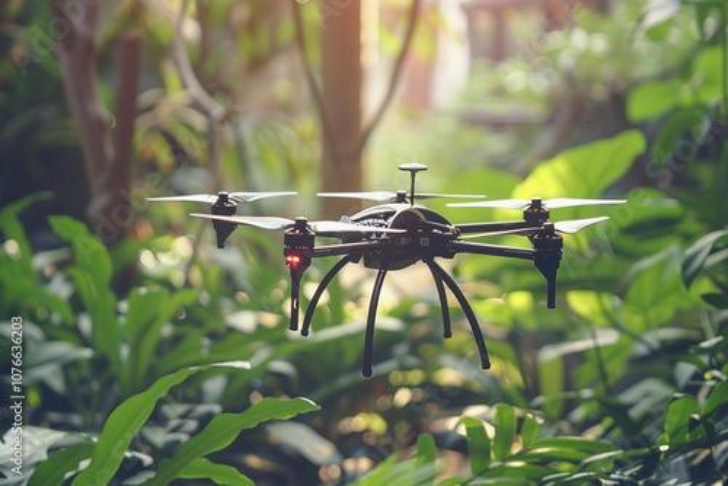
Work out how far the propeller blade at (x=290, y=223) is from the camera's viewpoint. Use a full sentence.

The z-distance from the camera to the propeller blade at (x=290, y=223) is 1.546 m.

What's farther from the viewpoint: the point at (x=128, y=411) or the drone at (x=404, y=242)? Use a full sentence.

Between the point at (x=128, y=411) and the drone at (x=404, y=242), the object deeper in the scene is the point at (x=128, y=411).

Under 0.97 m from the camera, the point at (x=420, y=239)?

no

